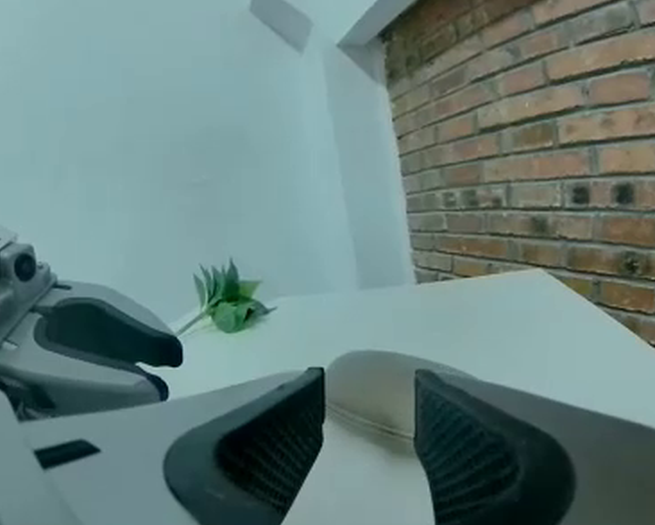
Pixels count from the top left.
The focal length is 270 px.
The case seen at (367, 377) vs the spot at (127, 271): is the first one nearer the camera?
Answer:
Yep.
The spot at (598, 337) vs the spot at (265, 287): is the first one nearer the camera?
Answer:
Yep.
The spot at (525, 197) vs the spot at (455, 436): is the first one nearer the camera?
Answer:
Nope.
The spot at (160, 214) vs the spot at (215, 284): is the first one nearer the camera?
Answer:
Nope.
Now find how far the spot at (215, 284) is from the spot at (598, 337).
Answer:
0.621 m.
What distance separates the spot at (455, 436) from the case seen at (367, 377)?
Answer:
0.173 m.
